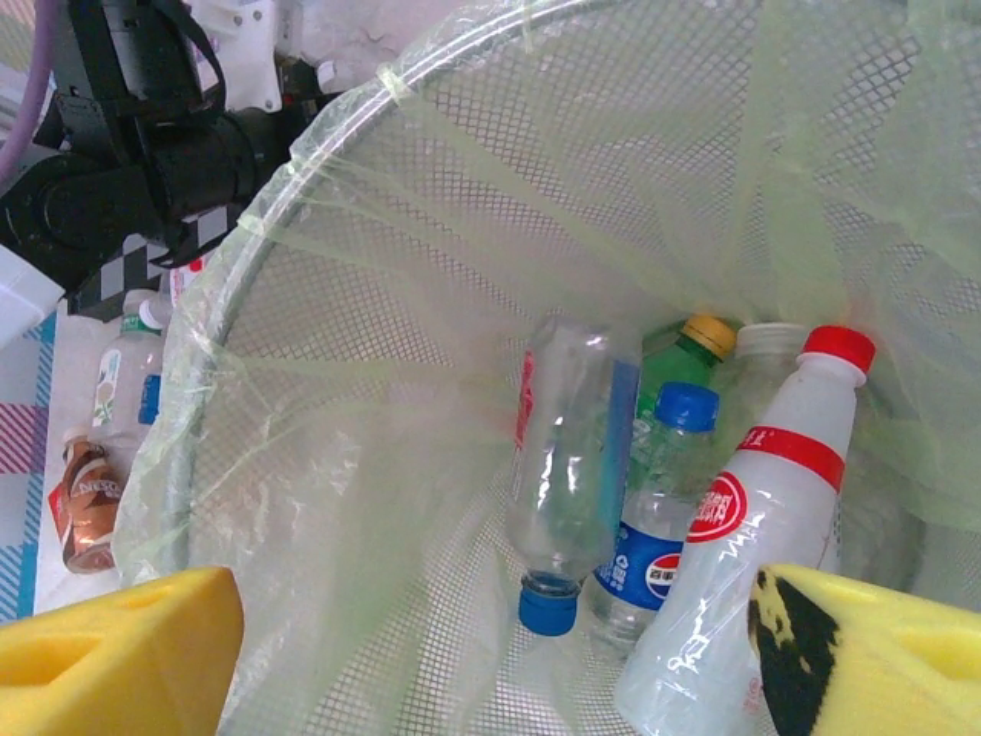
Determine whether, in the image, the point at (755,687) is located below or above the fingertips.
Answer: below
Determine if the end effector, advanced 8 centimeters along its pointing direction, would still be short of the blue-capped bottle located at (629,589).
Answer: yes
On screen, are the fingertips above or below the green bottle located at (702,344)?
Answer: below
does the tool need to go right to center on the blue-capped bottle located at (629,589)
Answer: yes
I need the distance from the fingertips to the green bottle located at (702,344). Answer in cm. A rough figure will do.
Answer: 29 centimeters
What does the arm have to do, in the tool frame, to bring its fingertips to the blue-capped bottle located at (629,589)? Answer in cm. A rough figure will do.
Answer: right 7 centimeters, down 16 centimeters, forward 16 centimeters
